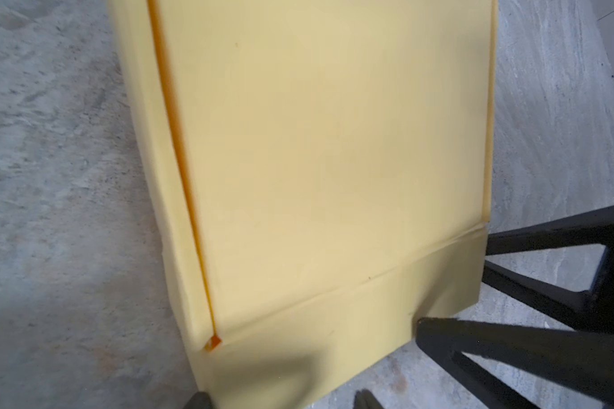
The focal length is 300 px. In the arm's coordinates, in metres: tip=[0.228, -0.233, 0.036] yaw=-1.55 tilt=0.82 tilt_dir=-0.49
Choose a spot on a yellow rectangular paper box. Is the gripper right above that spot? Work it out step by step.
Yellow rectangular paper box: at (307, 65)
Going straight down, the gripper lands at: (271, 403)
Error right in the image ≈ -0.005 m, ignoring height (the point only appears right of the landing spot because of the viewpoint)
Error up in the image ≈ 0.094 m
Image right, in the arm's axes = (cos(yaw), sin(yaw)) = (cos(-1.55), sin(-1.55)) = (0.021, -1.000)
Image up, in the arm's axes = (-sin(yaw), cos(yaw)) = (1.000, 0.021)
Move = error right · image right + error up · image up = -0.005 · (0.021, -1.000) + 0.094 · (1.000, 0.021) = (0.094, 0.007) m
Goal = tip + move = (0.228, -0.233) + (0.094, 0.007) = (0.322, -0.226) m
Length of the move = √(0.094² + 0.007²) = 0.094 m
Lined up (within 0.02 m)? 0.094 ≥ 0.02, so no
